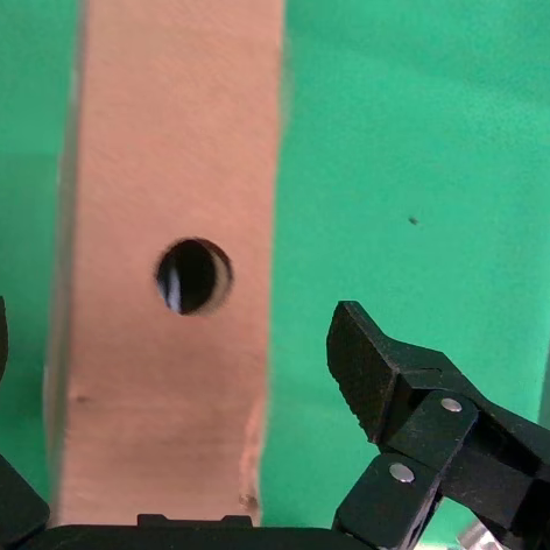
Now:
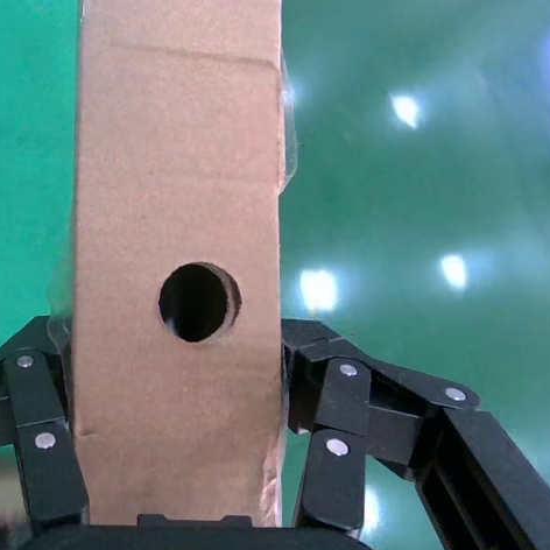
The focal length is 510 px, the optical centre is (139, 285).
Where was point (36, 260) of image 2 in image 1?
[383, 263]
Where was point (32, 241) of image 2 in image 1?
[383, 232]
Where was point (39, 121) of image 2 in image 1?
[437, 33]
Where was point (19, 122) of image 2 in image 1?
[406, 30]
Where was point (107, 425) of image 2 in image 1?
moved
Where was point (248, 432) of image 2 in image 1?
moved
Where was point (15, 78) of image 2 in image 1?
out of view
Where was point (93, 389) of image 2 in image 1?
moved
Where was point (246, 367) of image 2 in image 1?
moved
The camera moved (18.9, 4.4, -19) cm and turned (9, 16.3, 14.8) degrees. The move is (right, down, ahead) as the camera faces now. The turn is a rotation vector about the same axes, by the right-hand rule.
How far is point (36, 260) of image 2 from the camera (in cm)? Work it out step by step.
Match in image 1: (383, 263)
Lens distortion: small
Corrected for the turn = (383, 263) rotated by (-9, -16.3, -14.8) degrees = (221, 303)
Parallax in x = 221 - 36 = 185 px
Pixels from centre = 221 - 139 = 82 px
Depth = (focal length * move right - pixels from centre * move ahead) / parallax = (510 * 18.9 - 82 * (-19)) / 185 = (9639 - (-1558)) / 185 = 11197 / 185 = 60.5 cm
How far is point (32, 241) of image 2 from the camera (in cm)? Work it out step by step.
Match in image 1: (383, 232)
Lens distortion: small
Corrected for the turn = (383, 232) rotated by (-9, -16.3, -14.8) degrees = (213, 276)
Parallax in x = 213 - 32 = 181 px
Pixels from centre = 213 - 139 = 74 px
Depth = (focal length * move right - pixels from centre * move ahead) / parallax = (510 * 18.9 - 74 * (-19)) / 181 = (9639 - (-1406)) / 181 = 11045 / 181 = 61.0 cm
